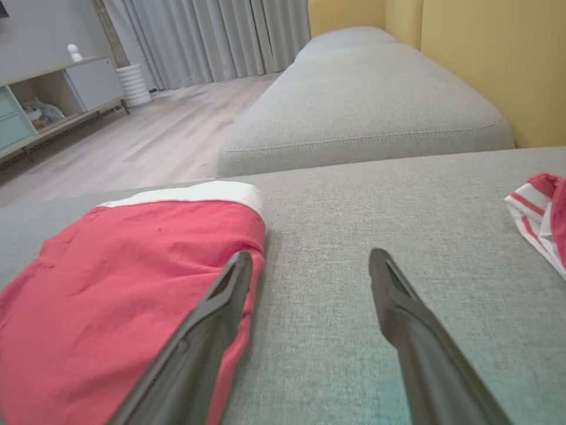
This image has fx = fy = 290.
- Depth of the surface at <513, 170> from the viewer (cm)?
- 25.9 cm
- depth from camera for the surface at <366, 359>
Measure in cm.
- 13.2 cm
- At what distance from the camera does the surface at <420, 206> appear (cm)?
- 22.8 cm
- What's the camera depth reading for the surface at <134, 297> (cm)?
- 15.8 cm
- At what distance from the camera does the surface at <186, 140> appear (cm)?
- 184.1 cm
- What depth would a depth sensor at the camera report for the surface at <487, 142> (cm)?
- 46.2 cm
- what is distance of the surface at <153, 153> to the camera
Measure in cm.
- 175.4 cm
